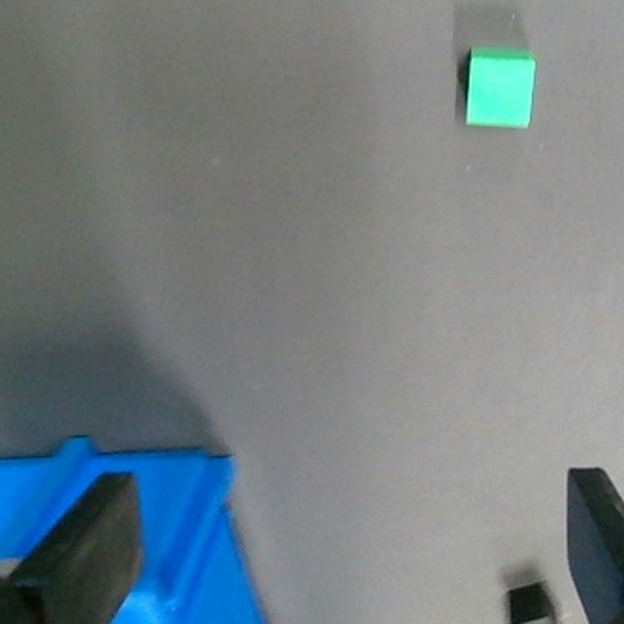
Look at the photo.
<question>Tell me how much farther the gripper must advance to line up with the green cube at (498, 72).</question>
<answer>approx. 10.3 in</answer>
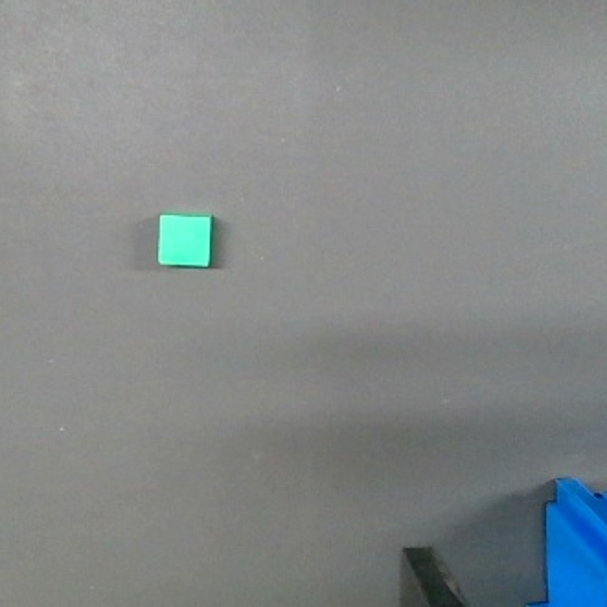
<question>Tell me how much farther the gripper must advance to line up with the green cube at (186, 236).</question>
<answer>approx. 14.8 in</answer>
